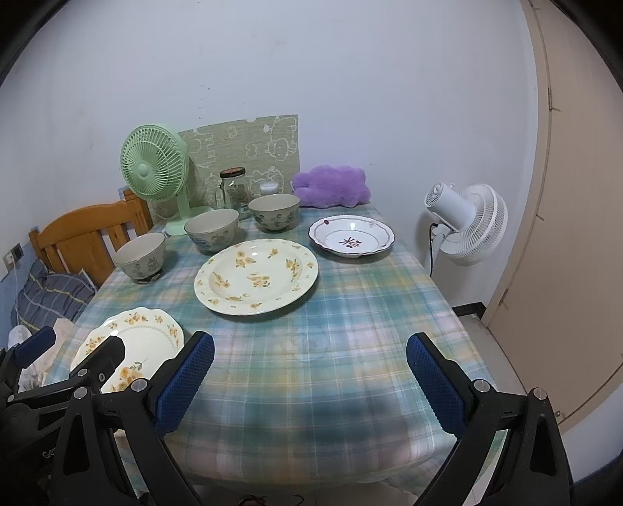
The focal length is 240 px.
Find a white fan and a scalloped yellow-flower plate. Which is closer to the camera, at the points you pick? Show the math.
White fan: at (474, 215), depth ≈ 60.2 cm
Scalloped yellow-flower plate: at (258, 276), depth ≈ 41.8 cm
Depths: 41.8 < 60.2
Answer: scalloped yellow-flower plate
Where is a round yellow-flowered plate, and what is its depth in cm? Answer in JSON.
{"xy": [152, 338], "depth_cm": 28.8}
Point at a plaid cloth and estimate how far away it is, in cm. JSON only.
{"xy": [310, 394], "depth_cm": 24.0}
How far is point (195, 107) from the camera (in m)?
0.557
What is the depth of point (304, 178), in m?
0.682
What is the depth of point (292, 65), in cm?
51.9
